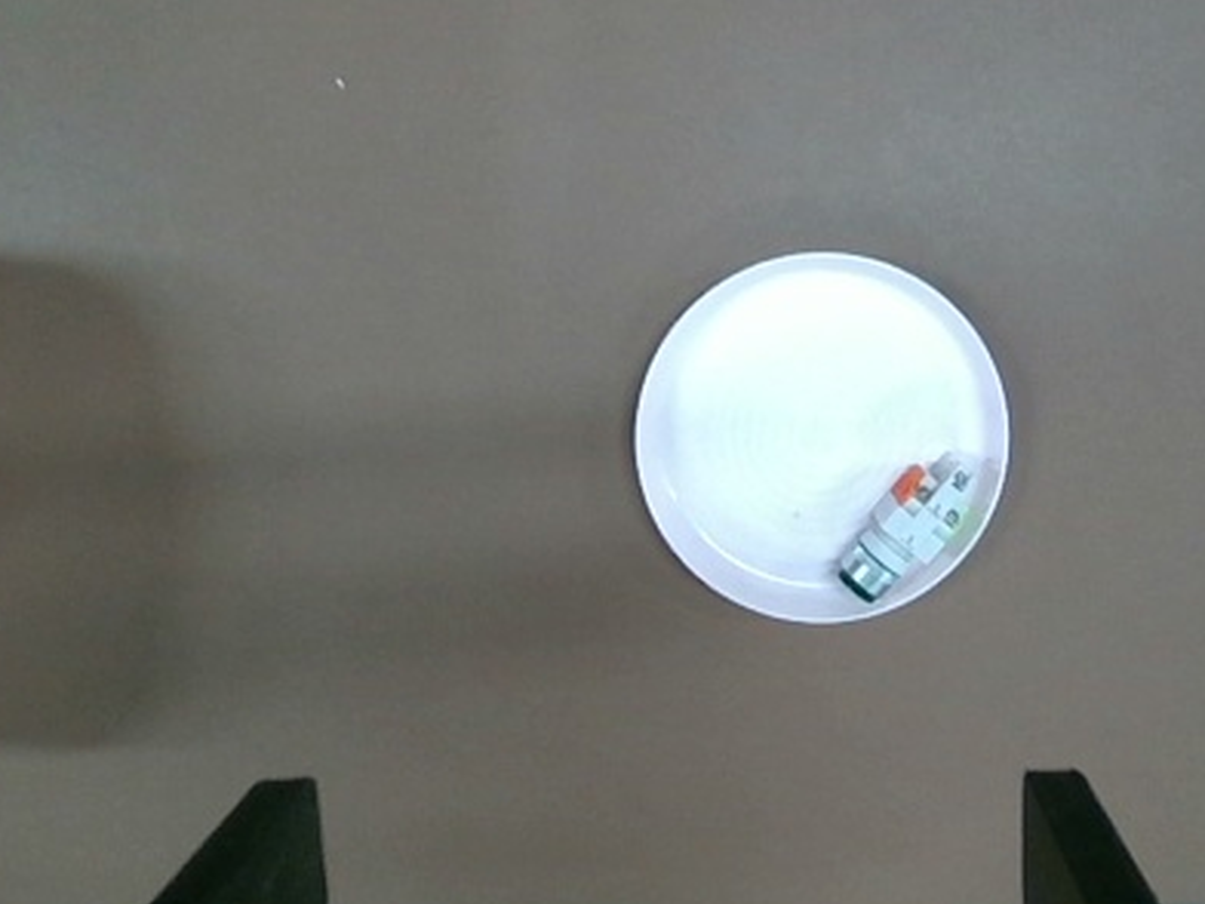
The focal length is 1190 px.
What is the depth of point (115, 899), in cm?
62.7
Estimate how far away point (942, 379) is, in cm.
60.0
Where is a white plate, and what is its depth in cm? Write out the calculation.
Position in the image: (760, 422)
Edge pixels: (634, 438), (1009, 438)
Size in pixels = 1009 − 634 = 375 px
Actual size ≈ 18.7 cm
Depth = focal length × actual size ÷ size in pixels = 1190 × 18.7 ÷ 375 = 59.3 cm
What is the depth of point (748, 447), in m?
0.604
